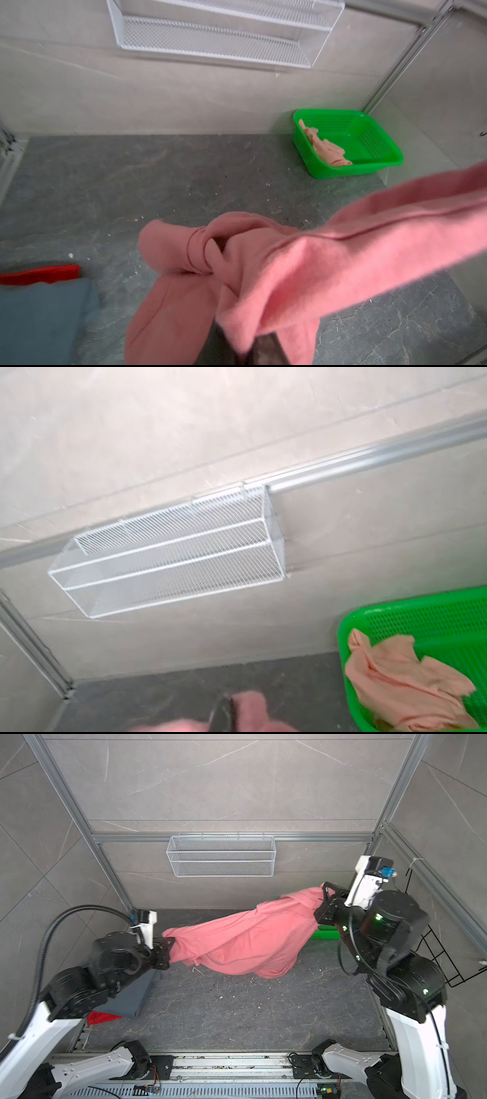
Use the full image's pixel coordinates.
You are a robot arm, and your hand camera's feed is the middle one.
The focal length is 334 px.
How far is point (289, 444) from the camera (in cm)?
57.9
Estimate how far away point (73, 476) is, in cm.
65.6
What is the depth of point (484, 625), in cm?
66.7
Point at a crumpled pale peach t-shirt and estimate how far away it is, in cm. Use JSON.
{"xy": [402, 689], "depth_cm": 57.8}
